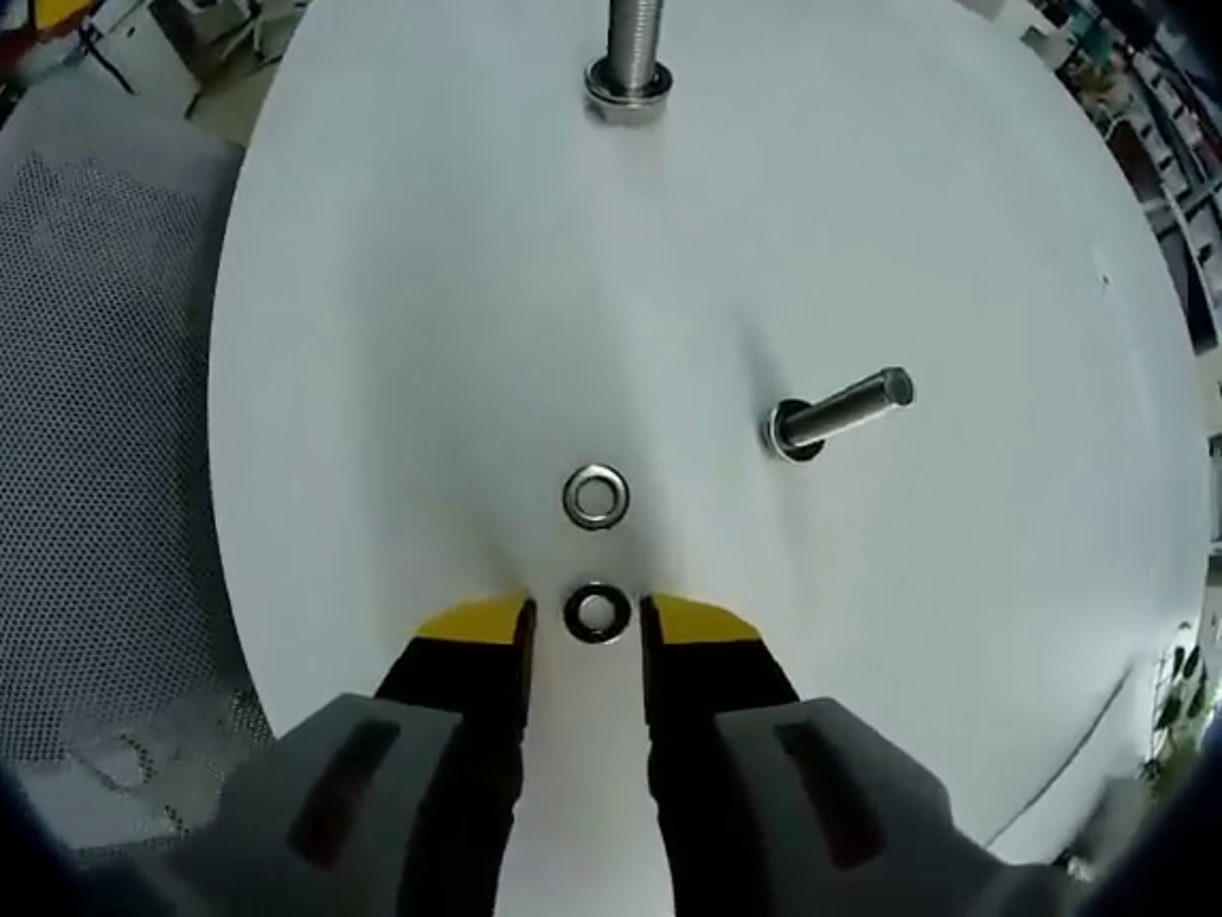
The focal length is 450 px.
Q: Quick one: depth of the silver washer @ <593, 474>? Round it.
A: 5 in
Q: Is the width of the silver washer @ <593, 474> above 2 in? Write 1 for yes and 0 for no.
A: 0
